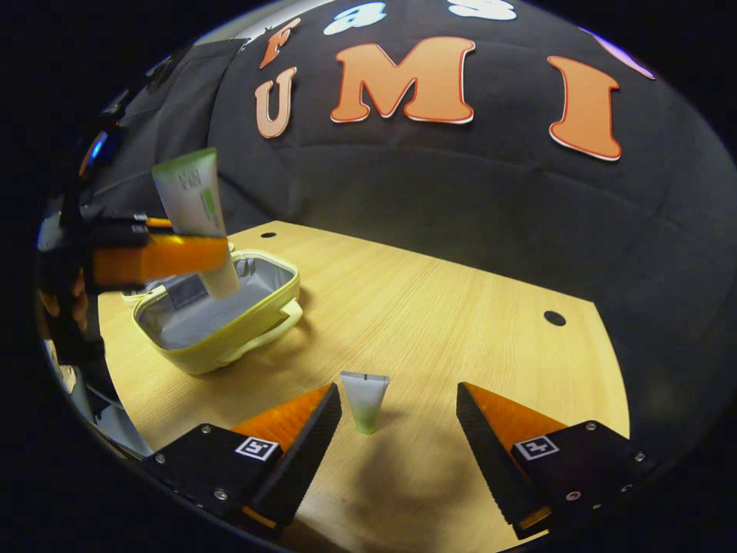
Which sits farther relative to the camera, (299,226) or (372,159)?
(299,226)

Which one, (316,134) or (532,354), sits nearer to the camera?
(532,354)

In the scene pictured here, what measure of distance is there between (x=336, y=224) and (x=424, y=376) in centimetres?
56.5

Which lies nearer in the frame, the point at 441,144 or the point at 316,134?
the point at 441,144

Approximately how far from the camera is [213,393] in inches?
9.55

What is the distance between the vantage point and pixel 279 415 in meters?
0.104

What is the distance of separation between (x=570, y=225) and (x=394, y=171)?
16.23 inches

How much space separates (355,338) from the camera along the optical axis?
1.162 ft

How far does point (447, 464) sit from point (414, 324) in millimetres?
249

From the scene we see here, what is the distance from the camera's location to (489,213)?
460mm

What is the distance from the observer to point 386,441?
206 millimetres

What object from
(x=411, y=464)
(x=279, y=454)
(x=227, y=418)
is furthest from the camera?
(x=227, y=418)

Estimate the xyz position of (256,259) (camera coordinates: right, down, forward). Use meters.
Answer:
(-0.229, -0.039, 0.467)

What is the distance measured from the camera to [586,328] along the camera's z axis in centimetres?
33.9

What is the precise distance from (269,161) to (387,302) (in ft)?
2.276

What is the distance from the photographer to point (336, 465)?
6.95 inches

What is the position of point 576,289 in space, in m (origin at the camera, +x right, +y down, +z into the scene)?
(0.475, 0.030, 0.419)

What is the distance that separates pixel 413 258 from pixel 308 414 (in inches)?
20.63

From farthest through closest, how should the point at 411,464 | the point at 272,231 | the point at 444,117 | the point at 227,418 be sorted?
the point at 272,231, the point at 444,117, the point at 227,418, the point at 411,464

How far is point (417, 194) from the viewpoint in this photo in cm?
53.0

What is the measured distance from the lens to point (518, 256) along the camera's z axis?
18.62 inches

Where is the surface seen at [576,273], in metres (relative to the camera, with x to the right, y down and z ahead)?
(0.458, -0.011, 0.403)

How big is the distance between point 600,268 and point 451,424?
48.7 centimetres
